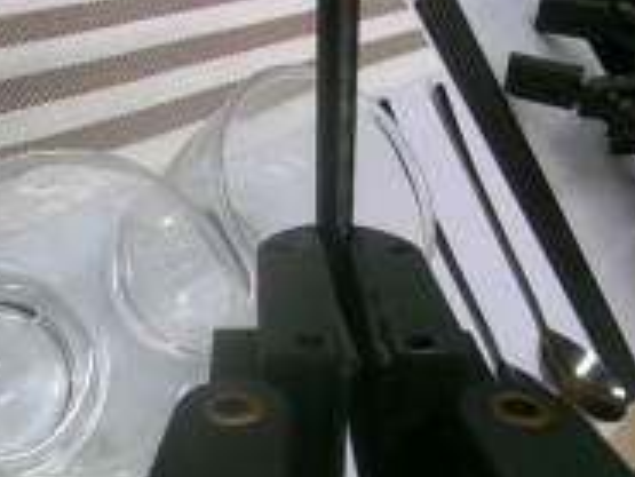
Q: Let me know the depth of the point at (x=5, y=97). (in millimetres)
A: Around 238 millimetres.
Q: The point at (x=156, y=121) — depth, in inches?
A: It's about 10.8 inches away.
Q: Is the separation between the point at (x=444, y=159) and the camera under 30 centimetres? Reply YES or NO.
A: NO
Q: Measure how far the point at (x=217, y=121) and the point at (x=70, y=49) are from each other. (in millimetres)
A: Straight line: 105 millimetres.
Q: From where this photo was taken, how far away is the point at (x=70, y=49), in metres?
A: Roughly 0.259 metres from the viewpoint.
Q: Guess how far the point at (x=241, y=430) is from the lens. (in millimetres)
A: It's roughly 69 millimetres from the lens.
